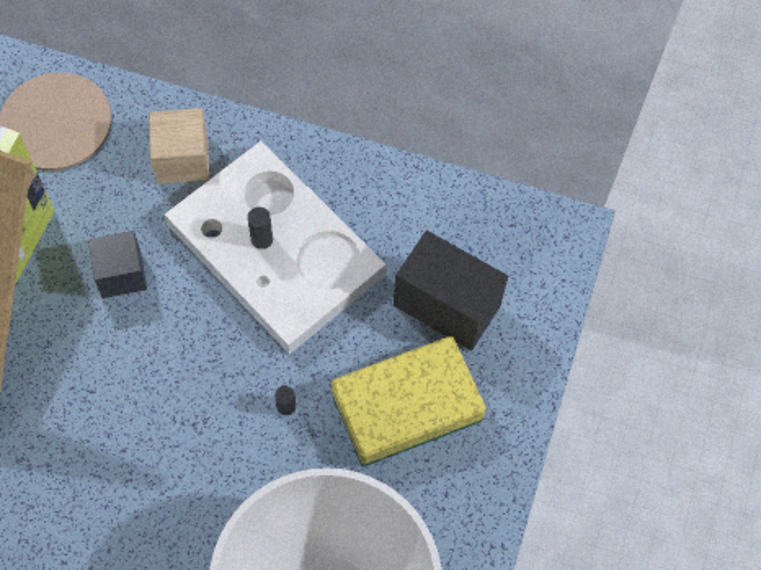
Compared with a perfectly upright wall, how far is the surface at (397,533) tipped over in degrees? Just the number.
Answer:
24
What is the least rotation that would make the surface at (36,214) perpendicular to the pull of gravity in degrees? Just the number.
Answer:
90
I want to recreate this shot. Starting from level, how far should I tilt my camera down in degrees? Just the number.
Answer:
66
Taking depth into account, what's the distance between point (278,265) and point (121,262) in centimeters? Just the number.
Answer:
12.0
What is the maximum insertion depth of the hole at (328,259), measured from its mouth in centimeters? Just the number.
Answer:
0.4
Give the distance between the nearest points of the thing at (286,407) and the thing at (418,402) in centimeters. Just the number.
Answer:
2.8
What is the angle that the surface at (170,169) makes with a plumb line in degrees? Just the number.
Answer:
0
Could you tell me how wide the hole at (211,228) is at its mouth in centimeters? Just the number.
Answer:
1.7
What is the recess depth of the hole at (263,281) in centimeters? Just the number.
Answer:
0.6
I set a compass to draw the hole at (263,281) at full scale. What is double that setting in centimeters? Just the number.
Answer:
1.0
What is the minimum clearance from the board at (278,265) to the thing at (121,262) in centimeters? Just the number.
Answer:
3.0
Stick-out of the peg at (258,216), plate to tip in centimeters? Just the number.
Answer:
3.8
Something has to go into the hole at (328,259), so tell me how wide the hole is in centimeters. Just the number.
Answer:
5.0
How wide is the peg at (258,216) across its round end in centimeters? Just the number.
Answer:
1.8
